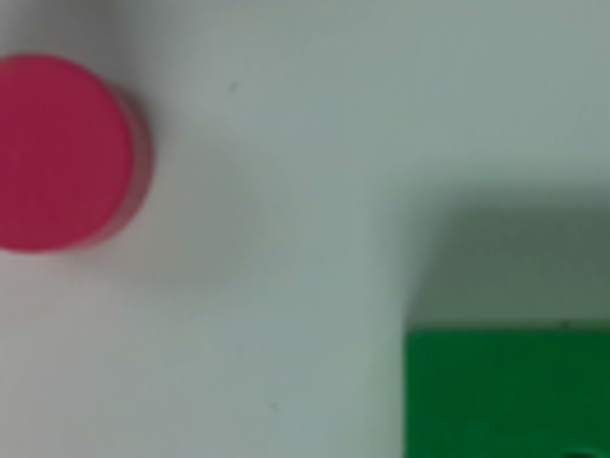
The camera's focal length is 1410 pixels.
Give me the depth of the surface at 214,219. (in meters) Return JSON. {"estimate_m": 0.274}
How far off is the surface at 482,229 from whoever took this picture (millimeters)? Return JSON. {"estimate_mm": 271}
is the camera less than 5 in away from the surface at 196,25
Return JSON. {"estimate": false}
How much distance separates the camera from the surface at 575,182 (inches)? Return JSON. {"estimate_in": 10.6}
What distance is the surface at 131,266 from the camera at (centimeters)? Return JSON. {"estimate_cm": 27.5}
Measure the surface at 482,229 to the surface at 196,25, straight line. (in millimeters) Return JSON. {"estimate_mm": 67}
